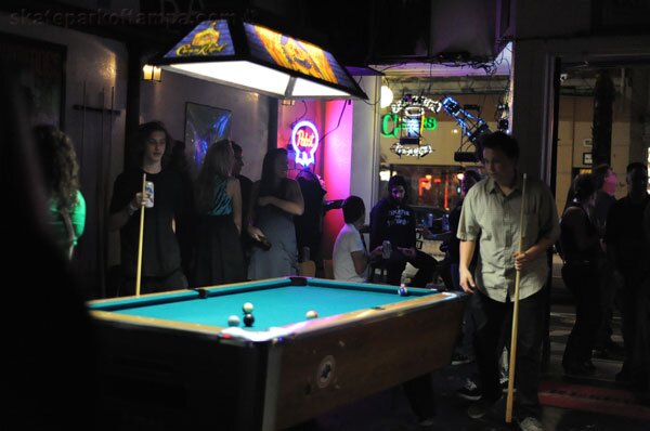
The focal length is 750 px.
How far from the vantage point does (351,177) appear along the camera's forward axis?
11.1 metres

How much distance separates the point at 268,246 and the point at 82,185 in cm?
161

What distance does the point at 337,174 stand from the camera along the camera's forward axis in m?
11.2

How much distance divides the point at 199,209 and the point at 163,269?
650 millimetres

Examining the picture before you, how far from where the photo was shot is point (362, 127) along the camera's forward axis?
11.2m

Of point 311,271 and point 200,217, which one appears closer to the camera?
point 200,217

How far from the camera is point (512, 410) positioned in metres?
4.71

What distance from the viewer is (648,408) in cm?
500

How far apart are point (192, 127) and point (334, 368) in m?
5.07

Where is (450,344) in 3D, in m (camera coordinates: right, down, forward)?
(0.74, 0.77, 4.43)

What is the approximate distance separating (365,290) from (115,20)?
305cm

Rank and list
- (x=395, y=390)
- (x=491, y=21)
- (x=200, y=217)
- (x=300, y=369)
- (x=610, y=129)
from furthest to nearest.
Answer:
(x=610, y=129), (x=491, y=21), (x=200, y=217), (x=395, y=390), (x=300, y=369)

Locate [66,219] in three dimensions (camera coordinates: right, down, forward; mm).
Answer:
(-1146, 17, 3328)

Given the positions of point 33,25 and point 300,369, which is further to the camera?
point 33,25

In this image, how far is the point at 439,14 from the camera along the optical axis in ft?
28.3

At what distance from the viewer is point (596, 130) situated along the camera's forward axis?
12055 mm

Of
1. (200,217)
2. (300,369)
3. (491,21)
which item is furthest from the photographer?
(491,21)

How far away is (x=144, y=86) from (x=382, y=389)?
4355mm

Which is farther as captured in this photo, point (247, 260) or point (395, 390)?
point (247, 260)

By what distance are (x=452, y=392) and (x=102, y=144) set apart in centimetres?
347

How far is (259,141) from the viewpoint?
9.44 meters

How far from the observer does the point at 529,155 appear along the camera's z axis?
5.81 meters

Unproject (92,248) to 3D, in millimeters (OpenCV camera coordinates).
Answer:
(-1942, 276, 6270)
